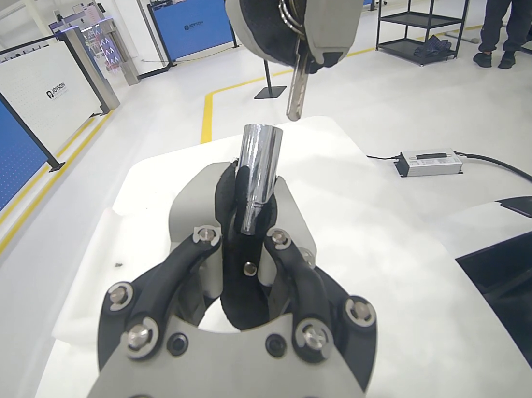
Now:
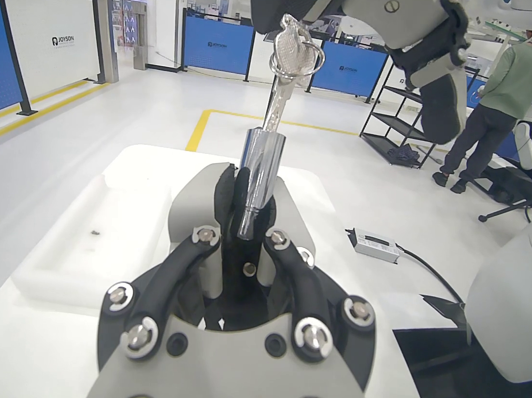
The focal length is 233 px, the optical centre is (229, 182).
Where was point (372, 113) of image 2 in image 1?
[381, 18]
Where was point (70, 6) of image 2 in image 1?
[51, 55]
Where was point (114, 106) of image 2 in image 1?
[125, 128]
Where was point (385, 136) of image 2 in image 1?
[405, 37]
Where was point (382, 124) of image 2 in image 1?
[396, 25]
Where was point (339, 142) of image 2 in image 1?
[355, 66]
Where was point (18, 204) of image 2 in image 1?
[79, 248]
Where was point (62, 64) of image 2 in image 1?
[66, 112]
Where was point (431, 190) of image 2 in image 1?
[476, 76]
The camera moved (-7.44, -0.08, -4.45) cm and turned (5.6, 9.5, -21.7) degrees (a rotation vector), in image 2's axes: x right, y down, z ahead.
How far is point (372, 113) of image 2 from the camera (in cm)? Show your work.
Match in image 1: (381, 18)
Lens distortion: too large to triangulate
Depth by eye: about 275.7 cm
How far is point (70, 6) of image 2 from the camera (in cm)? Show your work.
Match in image 1: (51, 55)
Lens distortion: too large to triangulate
Depth by eye: about 249.2 cm
